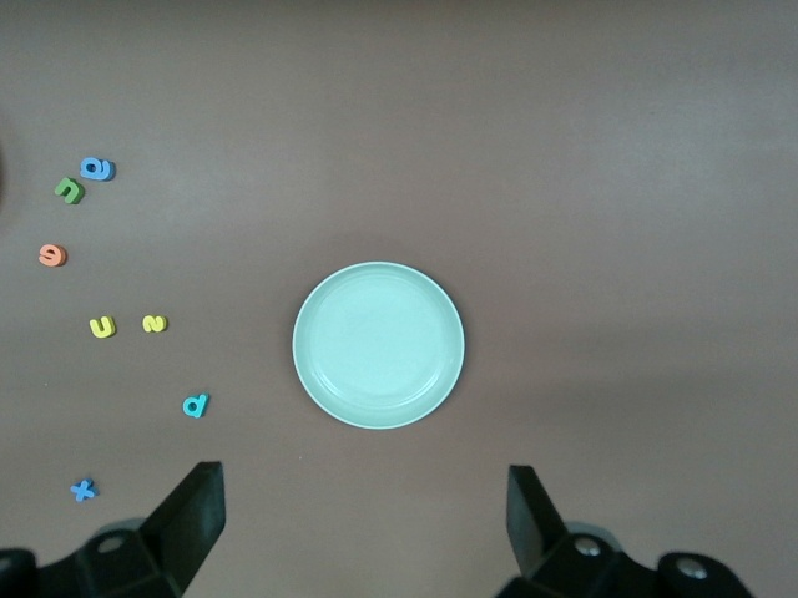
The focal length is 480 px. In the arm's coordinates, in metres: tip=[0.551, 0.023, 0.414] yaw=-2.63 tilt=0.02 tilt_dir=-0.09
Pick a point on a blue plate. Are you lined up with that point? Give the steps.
Blue plate: pixel (378, 330)
Going straight down, the gripper lands at: (395, 315)
Offset right in the image ~ -0.021 m
Offset up in the image ~ -0.018 m
Image right, in the arm's axes = (cos(yaw), sin(yaw)) = (cos(-2.63), sin(-2.63)) = (-0.872, -0.490)
Image up, in the arm's axes = (-sin(yaw), cos(yaw)) = (0.490, -0.872)
Move = offset right * image right + offset up * image up = -0.021 * (-0.872, -0.490) + (-0.018) * (0.490, -0.872) = (0.009, 0.026) m
New position = tip + move = (0.551, 0.023) + (0.009, 0.026) = (0.560, 0.049) m
Length of the move = sqrt(0.009**2 + 0.026**2) = 0.028 m
Lined up (within 0.02 m)? 0.028 >= 0.02, so no
